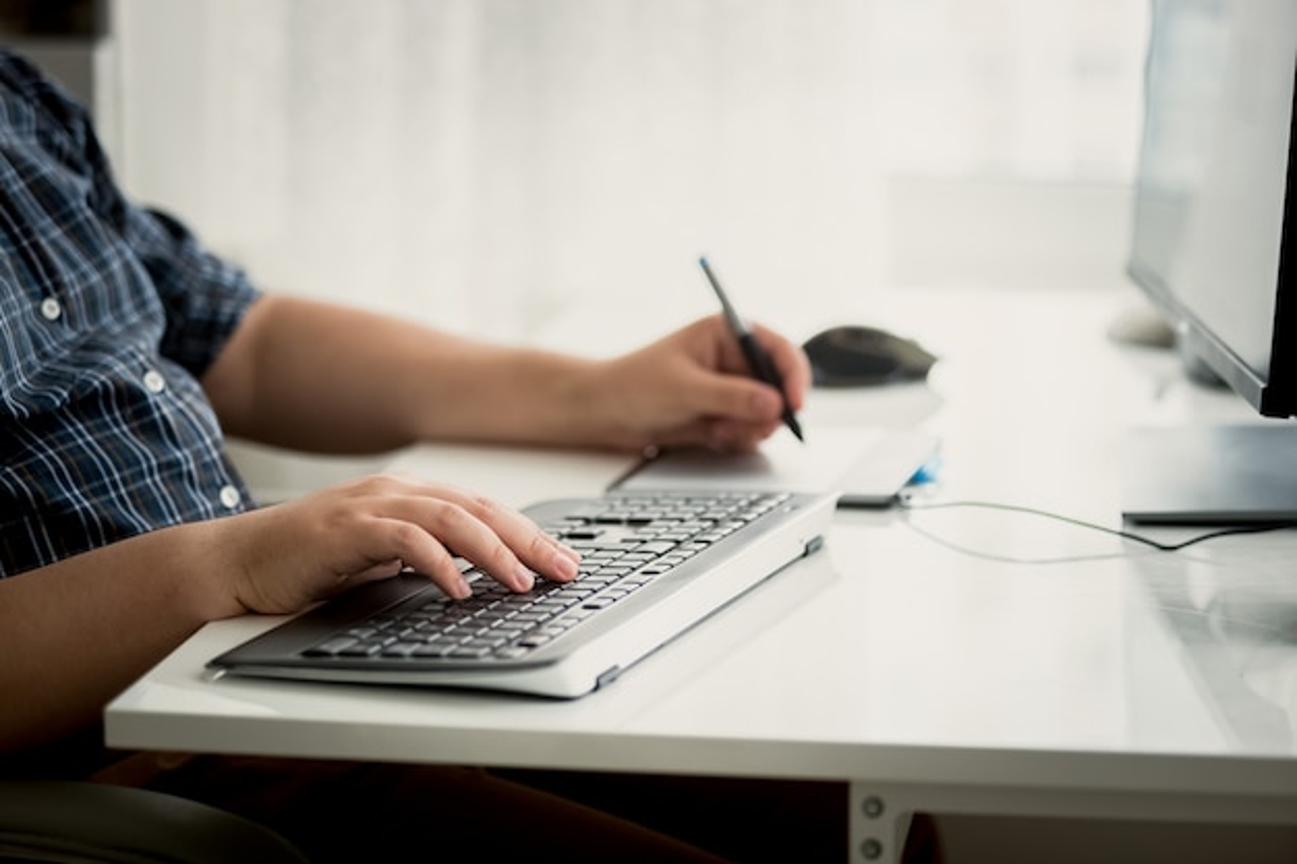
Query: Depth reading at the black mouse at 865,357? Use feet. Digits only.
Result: 7.3
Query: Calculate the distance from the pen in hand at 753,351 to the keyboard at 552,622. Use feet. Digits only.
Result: 1.5
